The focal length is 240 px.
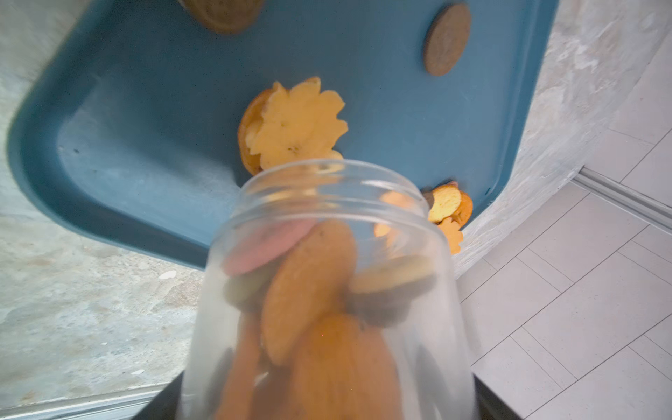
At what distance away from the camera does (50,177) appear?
0.085m

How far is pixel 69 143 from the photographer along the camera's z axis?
8.2 centimetres

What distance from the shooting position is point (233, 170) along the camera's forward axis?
0.388ft

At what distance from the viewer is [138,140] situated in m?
0.091

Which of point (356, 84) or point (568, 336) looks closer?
point (356, 84)

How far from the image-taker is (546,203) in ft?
2.088

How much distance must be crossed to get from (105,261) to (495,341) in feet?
2.601

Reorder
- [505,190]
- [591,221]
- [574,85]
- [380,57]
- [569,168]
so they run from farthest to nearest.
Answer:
[591,221] > [569,168] > [505,190] > [574,85] > [380,57]

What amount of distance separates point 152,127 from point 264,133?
0.042m

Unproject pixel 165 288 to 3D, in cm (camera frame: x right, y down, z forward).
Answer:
(-10.3, 4.1, 15.0)

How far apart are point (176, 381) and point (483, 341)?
77.0 centimetres

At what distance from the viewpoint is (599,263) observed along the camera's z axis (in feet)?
1.821

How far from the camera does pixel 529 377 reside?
56.0 cm

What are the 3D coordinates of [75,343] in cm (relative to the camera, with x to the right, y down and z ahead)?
(-15.2, 7.0, 14.2)

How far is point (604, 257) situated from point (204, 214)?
0.845 m

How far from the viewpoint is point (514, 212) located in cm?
51.8

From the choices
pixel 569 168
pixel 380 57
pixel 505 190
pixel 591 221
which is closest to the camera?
pixel 380 57

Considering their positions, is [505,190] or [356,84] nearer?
[356,84]

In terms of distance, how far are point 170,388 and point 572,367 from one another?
805 millimetres

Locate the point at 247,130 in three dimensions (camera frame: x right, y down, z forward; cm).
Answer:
(-3.3, -3.5, 9.6)

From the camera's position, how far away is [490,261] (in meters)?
0.668

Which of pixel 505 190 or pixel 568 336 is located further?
pixel 568 336

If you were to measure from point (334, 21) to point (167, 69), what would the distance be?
6.8 cm
